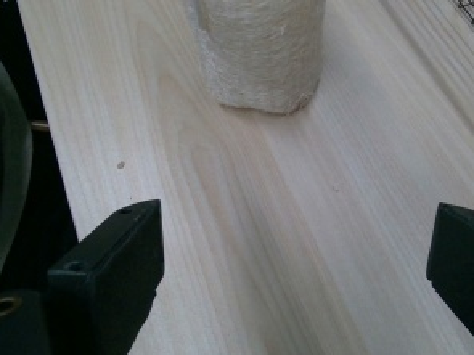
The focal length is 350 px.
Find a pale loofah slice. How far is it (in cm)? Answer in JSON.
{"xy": [257, 36], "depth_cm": 13.1}
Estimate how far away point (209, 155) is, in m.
0.185
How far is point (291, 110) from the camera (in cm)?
18.5
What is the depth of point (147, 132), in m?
0.192
